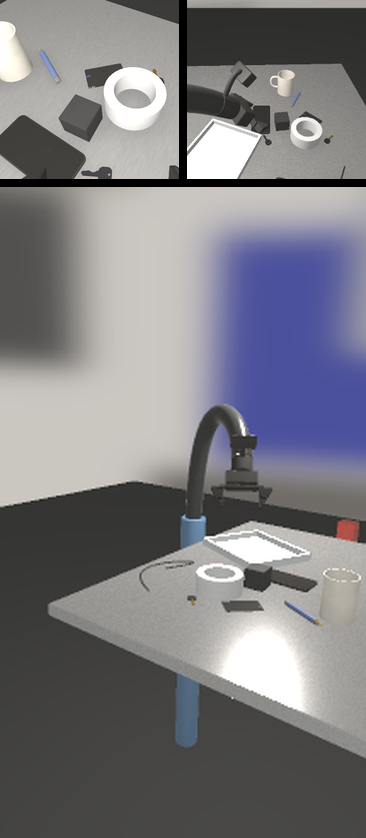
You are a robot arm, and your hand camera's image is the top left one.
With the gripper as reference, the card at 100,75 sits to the left.
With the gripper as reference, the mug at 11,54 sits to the left.
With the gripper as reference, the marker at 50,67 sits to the left.
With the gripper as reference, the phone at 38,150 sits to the left.
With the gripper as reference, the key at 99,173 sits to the left.
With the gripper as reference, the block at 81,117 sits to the left.
